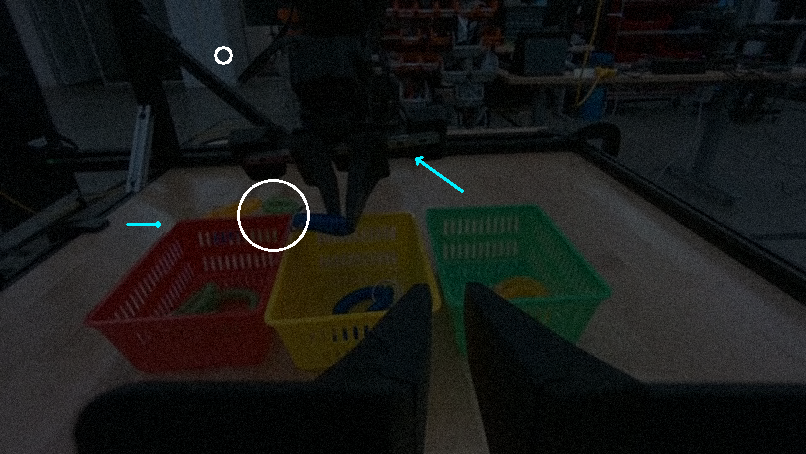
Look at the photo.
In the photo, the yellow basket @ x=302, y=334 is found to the left of the gripper.
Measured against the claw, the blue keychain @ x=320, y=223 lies left.
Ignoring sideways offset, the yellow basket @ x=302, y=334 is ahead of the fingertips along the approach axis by 120 mm.
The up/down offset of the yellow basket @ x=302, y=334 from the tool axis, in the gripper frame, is 94 mm down.
